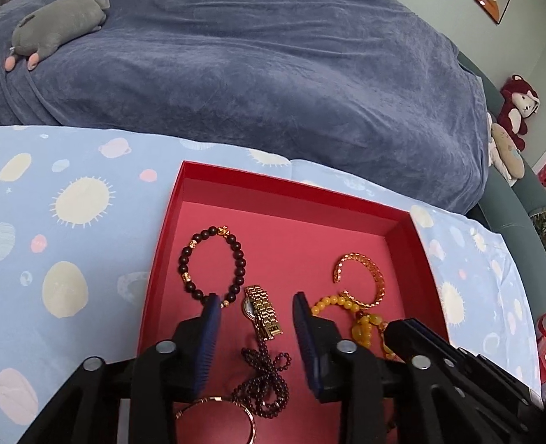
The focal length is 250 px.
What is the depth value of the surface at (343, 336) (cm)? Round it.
The camera is 19 cm from the surface at (343, 336).
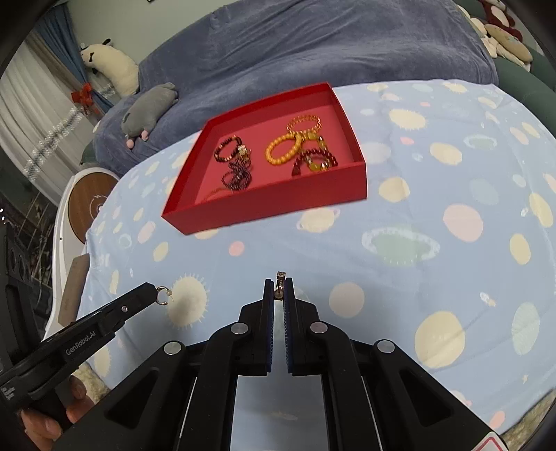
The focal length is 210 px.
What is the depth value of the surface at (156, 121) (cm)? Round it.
The camera is 94 cm from the surface at (156, 121).
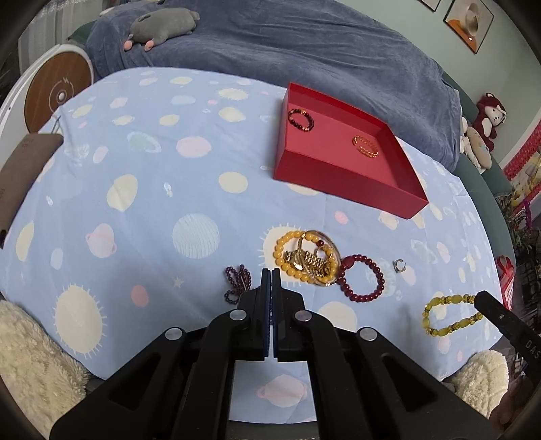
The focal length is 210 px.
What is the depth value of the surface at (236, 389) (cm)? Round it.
The camera is 12 cm from the surface at (236, 389).
